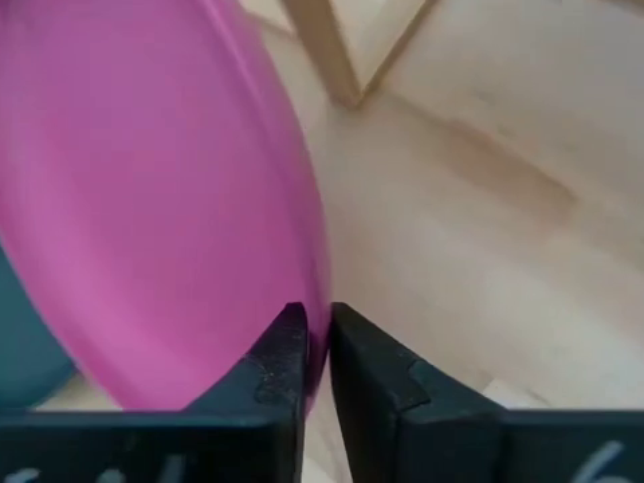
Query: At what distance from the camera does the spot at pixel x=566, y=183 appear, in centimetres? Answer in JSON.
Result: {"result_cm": 22.2}
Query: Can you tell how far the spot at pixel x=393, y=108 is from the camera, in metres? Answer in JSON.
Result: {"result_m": 0.246}
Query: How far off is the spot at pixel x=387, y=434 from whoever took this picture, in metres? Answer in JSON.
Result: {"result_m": 0.068}
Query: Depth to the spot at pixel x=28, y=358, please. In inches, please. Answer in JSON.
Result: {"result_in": 10.6}
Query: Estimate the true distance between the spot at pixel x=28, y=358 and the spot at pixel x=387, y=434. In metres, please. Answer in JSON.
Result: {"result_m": 0.293}
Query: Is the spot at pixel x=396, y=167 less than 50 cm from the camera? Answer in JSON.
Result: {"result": true}
